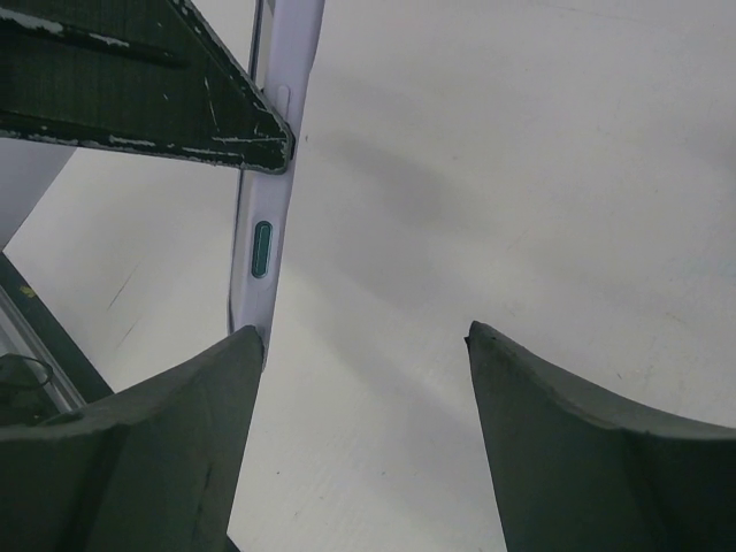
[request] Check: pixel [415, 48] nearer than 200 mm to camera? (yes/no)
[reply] No
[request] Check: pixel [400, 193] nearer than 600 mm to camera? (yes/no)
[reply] Yes
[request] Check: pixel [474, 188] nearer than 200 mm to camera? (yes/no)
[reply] No
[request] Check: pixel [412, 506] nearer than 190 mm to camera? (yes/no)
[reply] No
